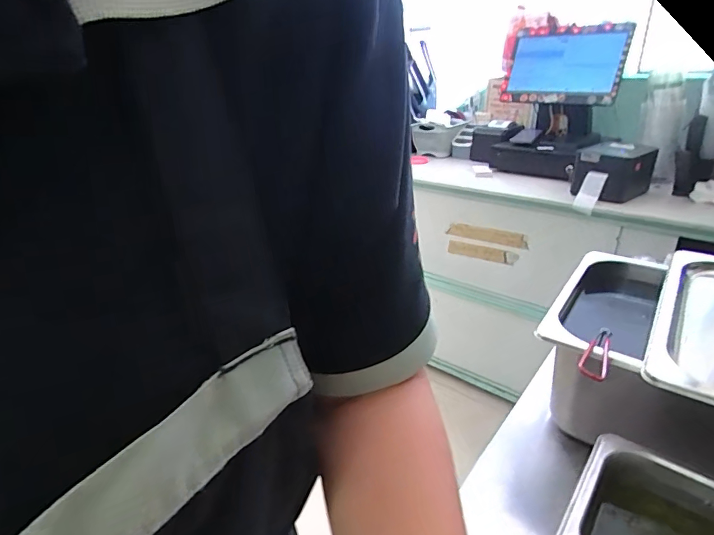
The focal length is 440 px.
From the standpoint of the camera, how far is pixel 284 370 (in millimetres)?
159

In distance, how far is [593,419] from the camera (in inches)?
20.55

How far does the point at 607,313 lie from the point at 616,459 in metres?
0.199

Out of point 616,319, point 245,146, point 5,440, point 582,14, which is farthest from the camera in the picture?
point 582,14

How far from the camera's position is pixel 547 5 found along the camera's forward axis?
143.9 centimetres

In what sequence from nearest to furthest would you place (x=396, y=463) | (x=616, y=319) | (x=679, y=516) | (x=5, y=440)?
(x=5, y=440) → (x=396, y=463) → (x=679, y=516) → (x=616, y=319)

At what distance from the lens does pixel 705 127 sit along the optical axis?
1.080 m

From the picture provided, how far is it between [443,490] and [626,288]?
1.607 feet

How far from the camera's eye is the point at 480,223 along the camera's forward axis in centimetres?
148.7

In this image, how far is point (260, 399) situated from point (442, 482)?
0.126 meters

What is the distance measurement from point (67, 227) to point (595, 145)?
132.4 cm

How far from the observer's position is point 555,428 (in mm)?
553

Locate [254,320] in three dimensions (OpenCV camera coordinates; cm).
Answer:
(-3.4, 1.8, 14.7)

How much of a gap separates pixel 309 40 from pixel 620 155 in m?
1.193

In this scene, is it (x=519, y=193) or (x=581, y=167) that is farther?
(x=519, y=193)

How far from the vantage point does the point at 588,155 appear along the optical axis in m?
1.166

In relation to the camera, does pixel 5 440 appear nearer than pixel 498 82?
Yes

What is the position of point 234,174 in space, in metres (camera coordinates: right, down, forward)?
(-0.040, -0.030, 0.143)

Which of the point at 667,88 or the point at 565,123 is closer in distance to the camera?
the point at 667,88

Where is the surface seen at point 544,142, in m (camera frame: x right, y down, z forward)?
(0.594, -0.396, 1.390)

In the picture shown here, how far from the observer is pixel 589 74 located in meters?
1.256

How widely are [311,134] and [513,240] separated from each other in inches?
50.44

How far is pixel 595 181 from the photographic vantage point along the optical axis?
113.3cm
